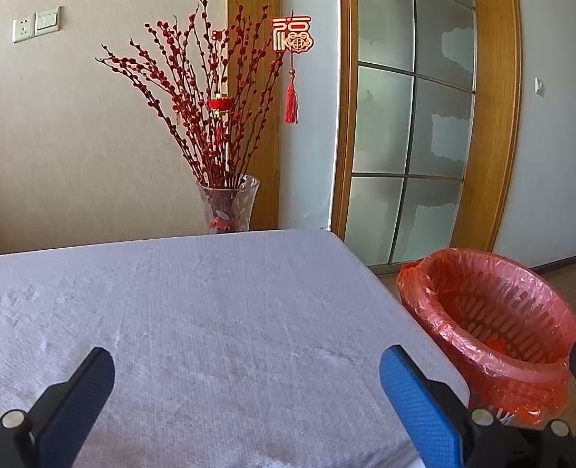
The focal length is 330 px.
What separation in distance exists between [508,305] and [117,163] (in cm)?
104.6

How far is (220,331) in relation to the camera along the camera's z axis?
0.303 meters

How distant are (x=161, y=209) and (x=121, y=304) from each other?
0.700m

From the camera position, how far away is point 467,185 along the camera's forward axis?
1.606 meters

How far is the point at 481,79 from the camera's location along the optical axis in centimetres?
136.3

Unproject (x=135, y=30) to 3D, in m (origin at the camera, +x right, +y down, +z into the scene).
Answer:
(-0.412, -0.604, 0.725)

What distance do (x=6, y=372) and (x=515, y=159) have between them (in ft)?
6.284

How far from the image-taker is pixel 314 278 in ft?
1.343

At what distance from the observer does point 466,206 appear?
1.631 meters

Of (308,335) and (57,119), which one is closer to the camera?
(308,335)

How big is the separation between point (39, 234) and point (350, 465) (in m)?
1.126

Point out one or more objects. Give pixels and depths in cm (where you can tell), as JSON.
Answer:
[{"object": "glass vase", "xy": [228, 205]}, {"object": "table", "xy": [166, 329], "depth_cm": 29.8}, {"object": "basket", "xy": [493, 323], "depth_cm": 48.8}]

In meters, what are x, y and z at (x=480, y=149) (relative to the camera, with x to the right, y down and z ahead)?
(1.040, -0.464, 1.479)

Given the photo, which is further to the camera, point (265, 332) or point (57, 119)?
point (57, 119)

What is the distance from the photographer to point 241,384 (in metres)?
0.244

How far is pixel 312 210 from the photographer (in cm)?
112.7

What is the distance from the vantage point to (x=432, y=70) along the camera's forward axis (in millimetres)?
1343

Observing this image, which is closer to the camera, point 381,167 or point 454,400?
point 454,400
